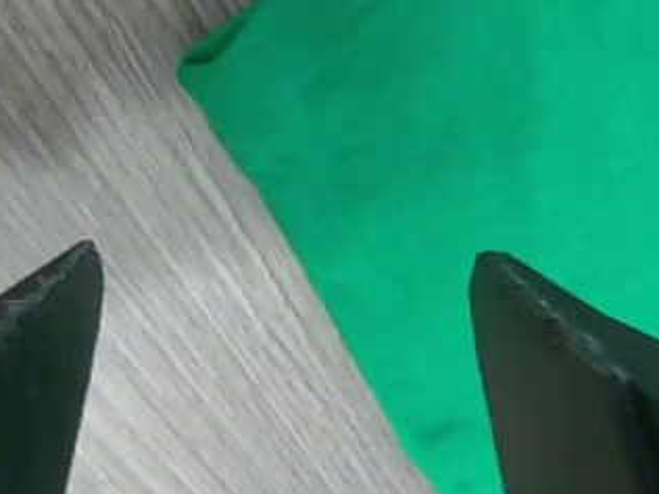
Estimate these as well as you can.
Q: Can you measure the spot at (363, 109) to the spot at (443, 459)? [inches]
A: 4.5 in.
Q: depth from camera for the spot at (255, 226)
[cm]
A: 18.5 cm.
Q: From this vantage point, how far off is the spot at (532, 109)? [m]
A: 0.191 m.
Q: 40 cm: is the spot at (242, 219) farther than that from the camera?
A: No.
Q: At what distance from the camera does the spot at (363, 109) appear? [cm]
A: 17.7 cm.
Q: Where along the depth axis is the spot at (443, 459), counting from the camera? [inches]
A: 9.5 in.
